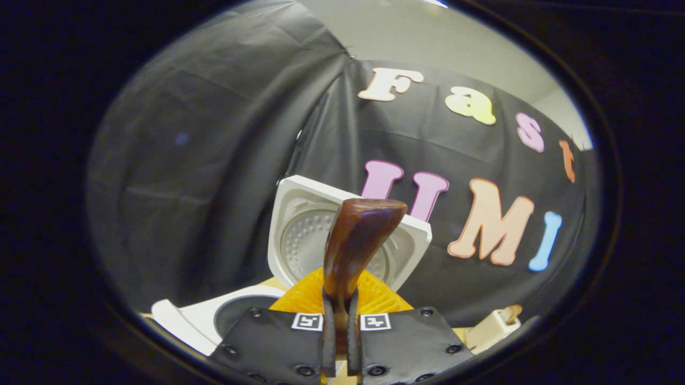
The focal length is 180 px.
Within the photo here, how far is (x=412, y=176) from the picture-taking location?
24.9 centimetres

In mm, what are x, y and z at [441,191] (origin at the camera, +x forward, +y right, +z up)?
(228, 148, 9)

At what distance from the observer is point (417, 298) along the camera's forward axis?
0.725 ft

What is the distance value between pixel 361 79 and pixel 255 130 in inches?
15.44

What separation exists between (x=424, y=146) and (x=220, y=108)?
0.572 m

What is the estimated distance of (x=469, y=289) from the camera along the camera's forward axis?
186 millimetres

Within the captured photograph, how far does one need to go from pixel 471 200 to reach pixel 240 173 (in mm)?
549

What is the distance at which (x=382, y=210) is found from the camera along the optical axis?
0.070 metres

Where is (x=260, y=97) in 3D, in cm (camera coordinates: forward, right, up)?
(43.4, -28.0, 38.1)

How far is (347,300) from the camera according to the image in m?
0.087

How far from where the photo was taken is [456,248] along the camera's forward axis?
0.683 ft

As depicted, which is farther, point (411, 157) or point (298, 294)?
point (411, 157)

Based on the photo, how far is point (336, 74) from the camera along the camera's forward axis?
1.566ft

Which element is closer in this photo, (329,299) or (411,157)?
(329,299)

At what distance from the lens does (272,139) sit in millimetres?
454

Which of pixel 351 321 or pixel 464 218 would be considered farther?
pixel 464 218

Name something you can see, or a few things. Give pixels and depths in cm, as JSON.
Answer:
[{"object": "dark brown wooden spoon", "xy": [356, 240], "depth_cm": 7.2}]
